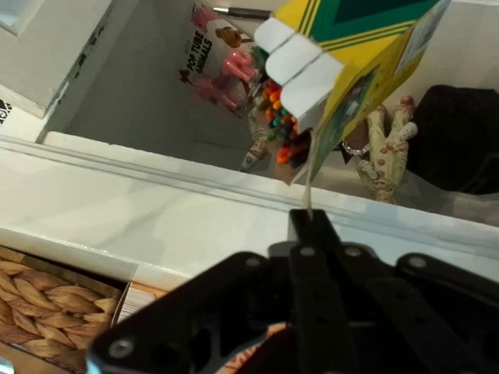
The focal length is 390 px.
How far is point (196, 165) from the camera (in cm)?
33.7
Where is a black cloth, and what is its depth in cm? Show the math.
Pixel: (492, 137)
Edge pixels: (483, 193), (497, 93)
Span in pixels = √((497 - 483)² + (193 - 93)²) = 101 px
Real span ≈ 14.5 cm
Distance = focal length × real span / span in pixels = 390 × 14.5 / 101 = 56.0 cm
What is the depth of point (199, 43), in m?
0.597
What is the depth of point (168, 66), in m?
0.665
